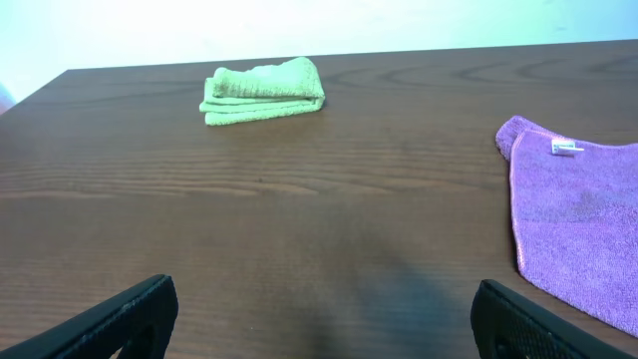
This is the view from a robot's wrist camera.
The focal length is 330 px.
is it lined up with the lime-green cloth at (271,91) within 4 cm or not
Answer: No
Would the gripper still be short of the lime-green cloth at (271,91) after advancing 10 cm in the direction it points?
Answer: Yes
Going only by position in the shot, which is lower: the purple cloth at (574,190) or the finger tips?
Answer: In the shot, the finger tips appear lower than the purple cloth at (574,190).
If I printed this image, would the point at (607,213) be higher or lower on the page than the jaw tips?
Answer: In the image, the point at (607,213) appears higher than the jaw tips.
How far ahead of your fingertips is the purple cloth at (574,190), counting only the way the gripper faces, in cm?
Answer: Projected onto the approach axis, the distance from the fingertips to the purple cloth at (574,190) comes to 19.6 cm.
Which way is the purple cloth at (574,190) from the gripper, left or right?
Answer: To bring the tool in line with the purple cloth at (574,190), nudge it right.
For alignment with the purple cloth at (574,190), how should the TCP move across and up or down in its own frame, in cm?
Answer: To line the gripper up with the purple cloth at (574,190) in its own frame, it should move 23.8 cm to the right and 7.0 cm down.
